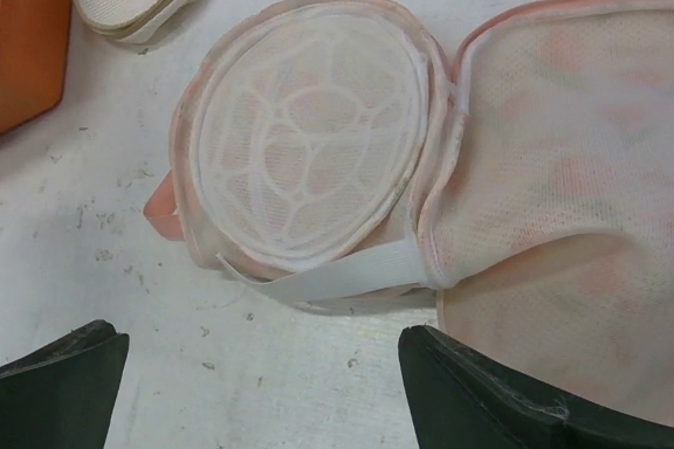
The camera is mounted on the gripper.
Input: Tell me whether the pink strap located at (160, 207) is left or right of the laundry bag located at (529, 175) in the image.
Output: left
Input: i'm wondering: would 10cm forward take the fingertips past the laundry bag located at (529, 175)?
Output: yes
Input: Would a 10cm advance of the gripper leave its fingertips short of the spot where they're even with the pink strap located at (160, 207)?
Output: yes
